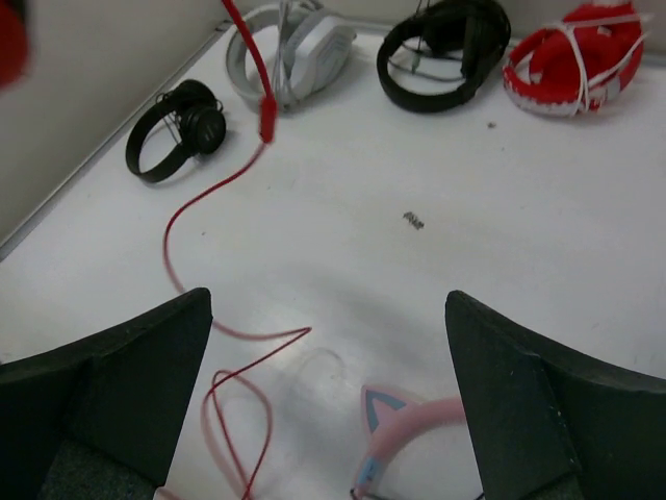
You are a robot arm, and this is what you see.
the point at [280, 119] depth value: 621 mm
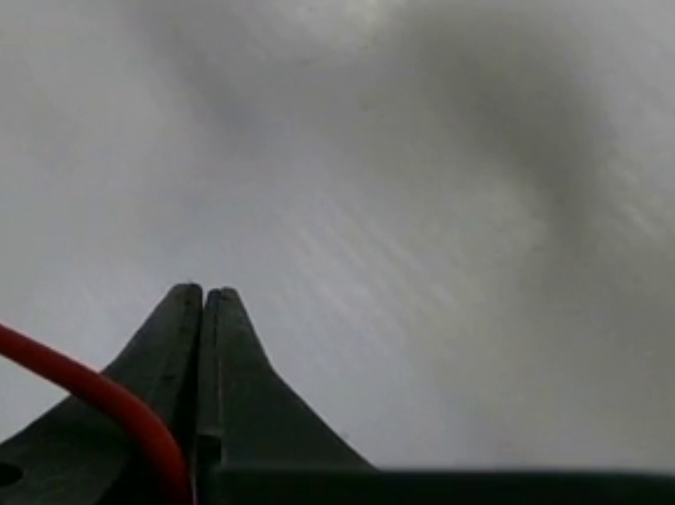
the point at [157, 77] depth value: 288 mm
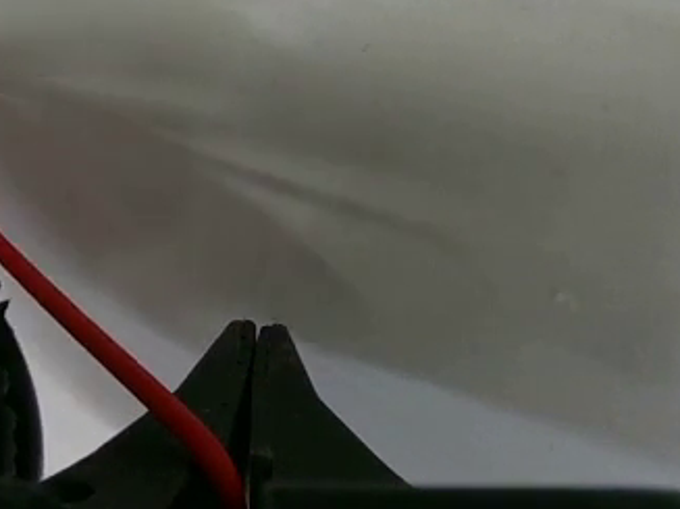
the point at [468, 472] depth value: 152 mm
